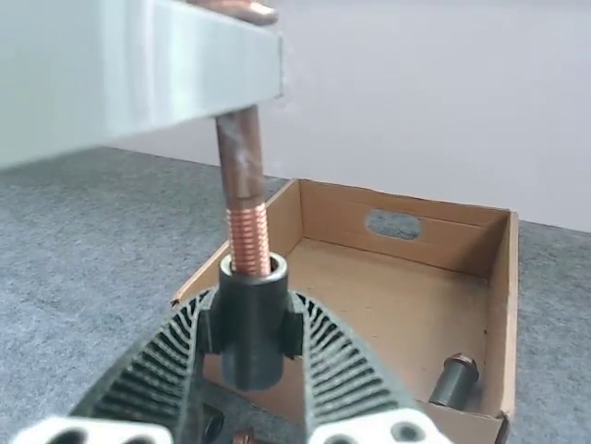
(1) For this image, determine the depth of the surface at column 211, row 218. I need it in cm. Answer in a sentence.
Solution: The distance between the lens and the surface at column 211, row 218 is 45.4 cm.
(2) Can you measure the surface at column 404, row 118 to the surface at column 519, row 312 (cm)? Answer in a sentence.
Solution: The estimated distance from the surface at column 519, row 312 to the surface at column 404, row 118 is 21.0 cm.
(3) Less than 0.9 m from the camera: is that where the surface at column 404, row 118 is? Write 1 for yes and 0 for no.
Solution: 1
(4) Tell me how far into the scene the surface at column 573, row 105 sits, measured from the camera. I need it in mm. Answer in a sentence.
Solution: From where the picture was taken, the surface at column 573, row 105 is about 355 mm away.
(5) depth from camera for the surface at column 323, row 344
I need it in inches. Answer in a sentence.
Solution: The camera is separated from the surface at column 323, row 344 by 3.9 in.
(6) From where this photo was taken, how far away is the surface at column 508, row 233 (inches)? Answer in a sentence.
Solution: The distance from the camera to the surface at column 508, row 233 is 11.9 in.
